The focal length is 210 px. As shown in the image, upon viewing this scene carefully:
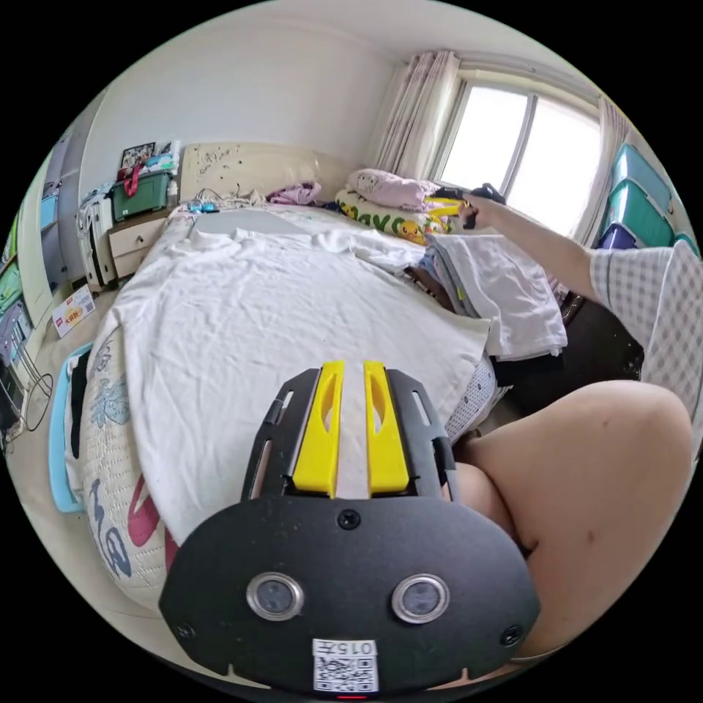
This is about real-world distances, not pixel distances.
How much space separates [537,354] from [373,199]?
1670mm

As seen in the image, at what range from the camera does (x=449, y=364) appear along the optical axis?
1.059ft

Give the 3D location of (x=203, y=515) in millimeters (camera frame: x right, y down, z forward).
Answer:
(-117, 123, 105)

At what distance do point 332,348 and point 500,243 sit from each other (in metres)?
0.631

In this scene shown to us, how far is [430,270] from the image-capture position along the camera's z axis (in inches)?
23.31

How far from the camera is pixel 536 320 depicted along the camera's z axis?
1.245 feet

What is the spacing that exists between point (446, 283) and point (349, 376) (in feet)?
1.491

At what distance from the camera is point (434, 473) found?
61 millimetres

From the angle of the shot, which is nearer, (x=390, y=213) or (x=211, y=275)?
(x=211, y=275)

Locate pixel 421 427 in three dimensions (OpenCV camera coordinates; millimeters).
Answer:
(27, 28, 78)

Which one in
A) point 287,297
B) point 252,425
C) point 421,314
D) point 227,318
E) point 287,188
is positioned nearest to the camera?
point 252,425

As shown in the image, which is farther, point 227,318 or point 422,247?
point 422,247

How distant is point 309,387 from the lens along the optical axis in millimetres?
99

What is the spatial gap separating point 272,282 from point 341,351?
229 millimetres

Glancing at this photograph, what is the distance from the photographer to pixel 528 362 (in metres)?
0.390

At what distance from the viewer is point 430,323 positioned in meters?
0.414

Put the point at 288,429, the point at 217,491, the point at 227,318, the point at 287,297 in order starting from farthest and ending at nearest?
1. the point at 287,297
2. the point at 227,318
3. the point at 217,491
4. the point at 288,429

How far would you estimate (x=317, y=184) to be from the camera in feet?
5.392

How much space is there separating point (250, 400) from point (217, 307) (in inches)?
7.87

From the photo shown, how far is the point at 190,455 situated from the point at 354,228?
1.343 m

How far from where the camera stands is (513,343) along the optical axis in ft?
1.298

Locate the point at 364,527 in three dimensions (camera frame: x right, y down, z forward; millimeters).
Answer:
(3, 44, 43)

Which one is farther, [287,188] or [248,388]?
[287,188]
